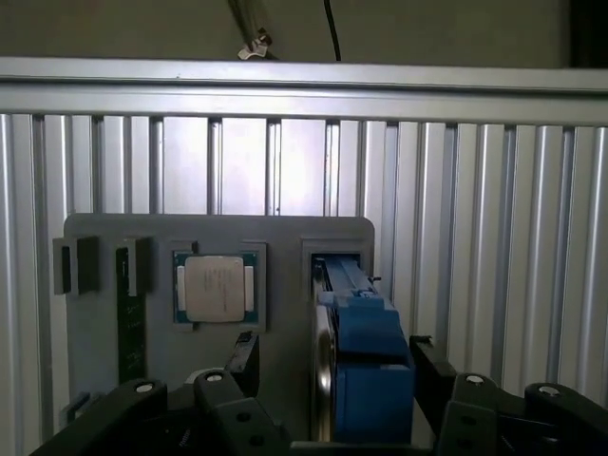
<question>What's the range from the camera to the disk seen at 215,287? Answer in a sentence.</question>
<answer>The camera's distance to the disk seen at 215,287 comes out to 0.235 m.</answer>
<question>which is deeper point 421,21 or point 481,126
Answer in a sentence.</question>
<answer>Between point 421,21 and point 481,126, the object deeper in the scene is point 421,21.</answer>
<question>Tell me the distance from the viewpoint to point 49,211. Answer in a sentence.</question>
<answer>Relative to the camera, point 49,211 sits at a depth of 0.253 m.</answer>
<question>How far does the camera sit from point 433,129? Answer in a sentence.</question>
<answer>The range from the camera to point 433,129 is 0.252 m.</answer>
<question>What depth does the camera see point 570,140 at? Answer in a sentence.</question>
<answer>Seen from the camera, point 570,140 lies at a depth of 0.255 m.</answer>
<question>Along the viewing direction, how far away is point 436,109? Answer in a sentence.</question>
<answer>Point 436,109 sits 0.251 m from the camera.</answer>
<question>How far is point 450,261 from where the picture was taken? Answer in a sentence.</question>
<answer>Measured from the camera, point 450,261 is 0.257 m away.</answer>
